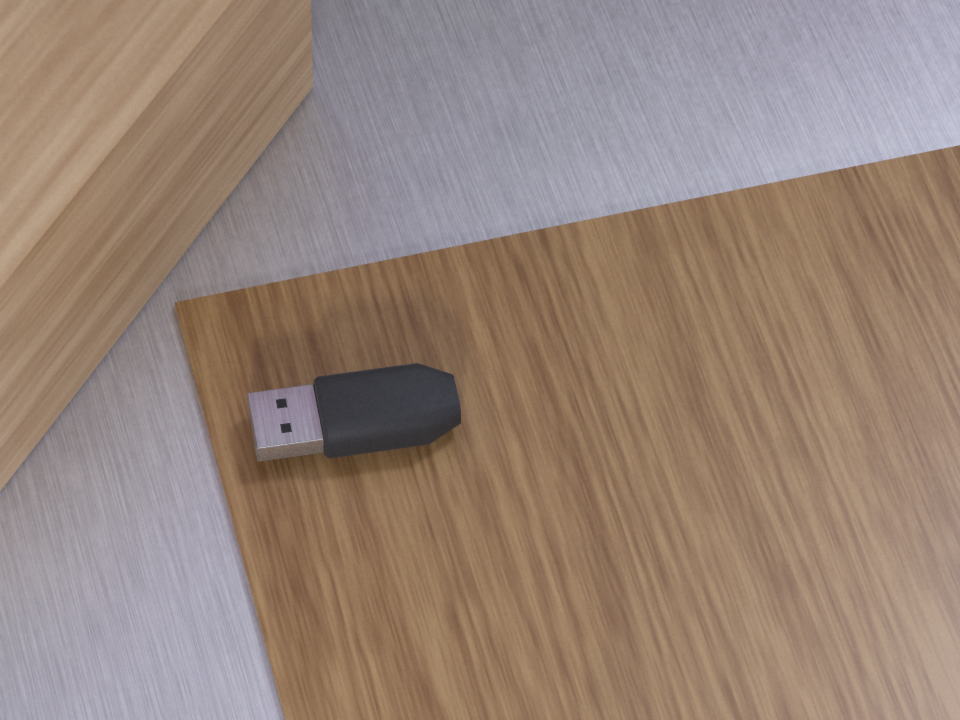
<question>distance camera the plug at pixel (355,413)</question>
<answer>about 57.7 centimeters</answer>
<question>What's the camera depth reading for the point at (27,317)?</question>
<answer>about 55.6 centimeters</answer>
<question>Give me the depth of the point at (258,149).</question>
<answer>about 62.0 centimeters</answer>
